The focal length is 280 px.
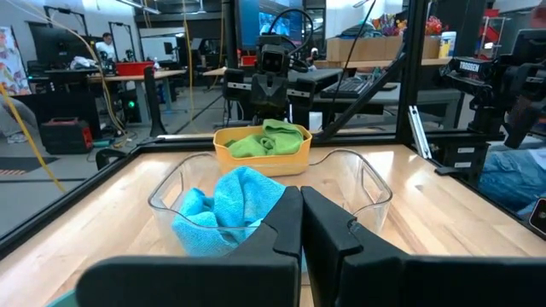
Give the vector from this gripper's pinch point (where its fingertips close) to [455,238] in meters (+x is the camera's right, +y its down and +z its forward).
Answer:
(0.241, 0.096, 0.272)

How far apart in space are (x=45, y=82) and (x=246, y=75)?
13.482 ft

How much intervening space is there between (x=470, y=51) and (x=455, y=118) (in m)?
0.620

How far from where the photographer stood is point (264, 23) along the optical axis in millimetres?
1312

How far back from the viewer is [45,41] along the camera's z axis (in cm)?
343.9

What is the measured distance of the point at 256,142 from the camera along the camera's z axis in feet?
1.953

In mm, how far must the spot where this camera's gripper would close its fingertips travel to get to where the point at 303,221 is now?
24

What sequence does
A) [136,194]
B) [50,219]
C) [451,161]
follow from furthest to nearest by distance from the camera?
[451,161]
[136,194]
[50,219]

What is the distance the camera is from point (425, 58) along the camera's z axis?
2.327 metres

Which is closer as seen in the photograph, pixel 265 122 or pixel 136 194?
pixel 136 194

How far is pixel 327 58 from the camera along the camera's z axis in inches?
95.97

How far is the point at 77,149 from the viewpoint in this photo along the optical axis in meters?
3.367

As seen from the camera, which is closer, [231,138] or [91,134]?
[231,138]

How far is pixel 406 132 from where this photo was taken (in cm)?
74.8

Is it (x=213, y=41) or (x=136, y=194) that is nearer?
(x=136, y=194)

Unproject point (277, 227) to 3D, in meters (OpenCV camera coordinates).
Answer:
(0.001, 0.018, 0.072)

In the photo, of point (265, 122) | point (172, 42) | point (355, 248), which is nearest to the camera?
point (355, 248)

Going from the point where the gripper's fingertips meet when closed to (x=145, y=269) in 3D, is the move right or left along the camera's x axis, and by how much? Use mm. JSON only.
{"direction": "left", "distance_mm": 26}

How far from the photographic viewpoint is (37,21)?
12.137 ft

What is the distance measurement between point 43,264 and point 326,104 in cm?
97.3

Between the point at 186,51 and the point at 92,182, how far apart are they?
16.569 feet

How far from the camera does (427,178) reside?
0.558 metres

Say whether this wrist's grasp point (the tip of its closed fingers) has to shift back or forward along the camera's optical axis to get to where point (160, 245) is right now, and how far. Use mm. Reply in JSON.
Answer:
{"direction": "forward", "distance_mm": 278}

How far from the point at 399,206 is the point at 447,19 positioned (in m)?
2.851

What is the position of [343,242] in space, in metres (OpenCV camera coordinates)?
(0.016, 0.020, 0.064)

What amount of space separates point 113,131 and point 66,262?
4212 millimetres

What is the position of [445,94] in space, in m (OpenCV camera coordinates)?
(1.570, -0.571, 2.524)
